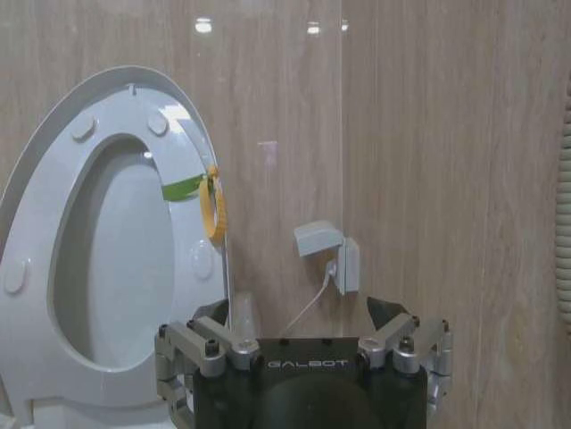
1. Tell me how far into the scene the point at column 148, row 292 sits, measured from the camera.
About 20.6 inches.
2. Determine whether the point at column 360, row 258 is located at a distance greater than 12 inches from the camera.
Yes.
3. Please report the distance between the lens and the point at column 354, row 88.
About 28.1 inches.
